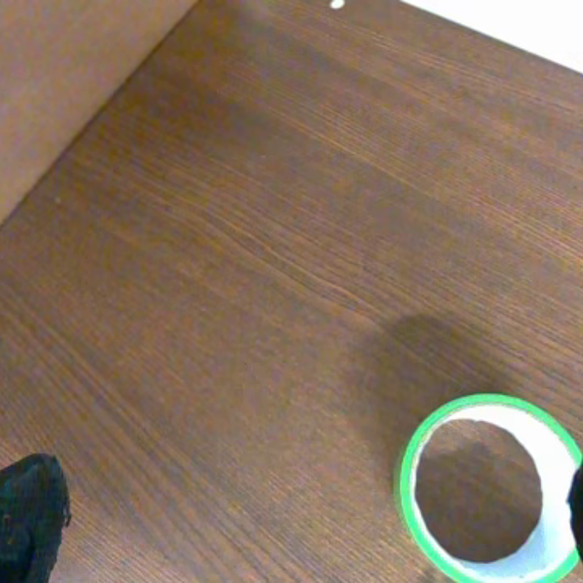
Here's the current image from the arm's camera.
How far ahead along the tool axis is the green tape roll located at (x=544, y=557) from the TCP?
About 98 mm along the axis.

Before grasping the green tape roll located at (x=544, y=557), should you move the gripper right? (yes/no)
yes

